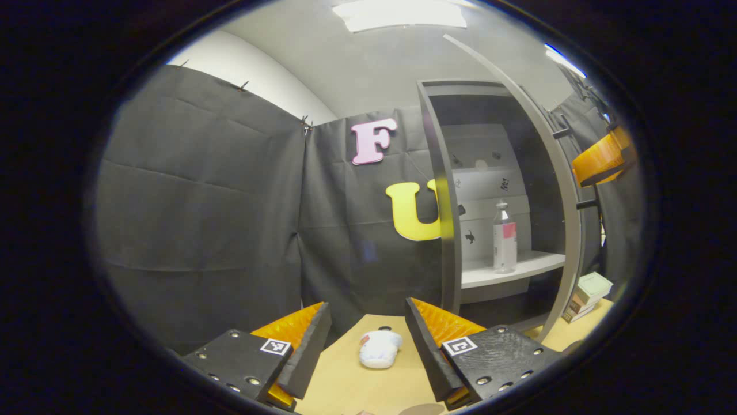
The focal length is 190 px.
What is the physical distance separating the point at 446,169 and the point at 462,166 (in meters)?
0.363

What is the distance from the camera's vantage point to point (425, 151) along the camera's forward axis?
0.926 m

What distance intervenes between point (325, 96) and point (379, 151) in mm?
2036

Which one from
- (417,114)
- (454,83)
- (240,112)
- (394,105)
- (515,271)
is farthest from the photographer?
(394,105)

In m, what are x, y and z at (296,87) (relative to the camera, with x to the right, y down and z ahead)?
(-0.869, -1.709, 1.686)

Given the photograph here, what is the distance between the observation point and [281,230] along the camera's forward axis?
895mm

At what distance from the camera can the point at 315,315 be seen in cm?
11.7

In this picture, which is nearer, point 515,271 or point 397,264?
point 515,271

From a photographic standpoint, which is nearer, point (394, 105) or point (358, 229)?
point (358, 229)

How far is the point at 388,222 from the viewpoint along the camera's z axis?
2.913 feet

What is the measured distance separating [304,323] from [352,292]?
867mm

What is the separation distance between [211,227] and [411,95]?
276.5 centimetres

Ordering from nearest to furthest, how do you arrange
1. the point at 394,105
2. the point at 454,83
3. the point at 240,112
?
the point at 454,83 < the point at 240,112 < the point at 394,105

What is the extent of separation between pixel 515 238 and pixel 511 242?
19mm

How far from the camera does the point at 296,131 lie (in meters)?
1.154

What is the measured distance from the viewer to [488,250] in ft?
1.865

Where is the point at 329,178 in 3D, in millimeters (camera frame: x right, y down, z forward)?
(-219, -203, 1050)

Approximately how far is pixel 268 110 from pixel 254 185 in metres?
0.610

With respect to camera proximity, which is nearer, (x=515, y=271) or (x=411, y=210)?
(x=515, y=271)

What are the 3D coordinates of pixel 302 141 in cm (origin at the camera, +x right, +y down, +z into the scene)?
(-46.8, -55.5, 119.9)

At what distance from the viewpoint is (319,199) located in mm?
1024

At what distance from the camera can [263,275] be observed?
2.356ft

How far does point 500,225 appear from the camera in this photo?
14.69 inches
